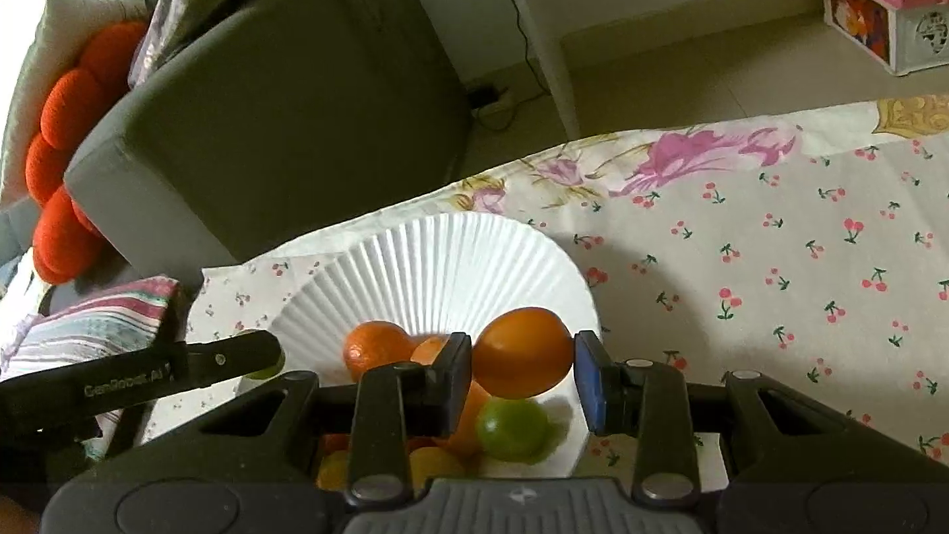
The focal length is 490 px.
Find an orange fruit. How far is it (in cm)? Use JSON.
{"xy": [523, 354], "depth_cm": 12.9}
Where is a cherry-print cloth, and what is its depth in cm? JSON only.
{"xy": [886, 280], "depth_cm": 19.8}
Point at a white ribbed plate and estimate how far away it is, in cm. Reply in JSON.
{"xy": [446, 274], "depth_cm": 27.5}
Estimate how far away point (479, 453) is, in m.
0.187
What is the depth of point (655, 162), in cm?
32.3
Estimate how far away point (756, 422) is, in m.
0.070
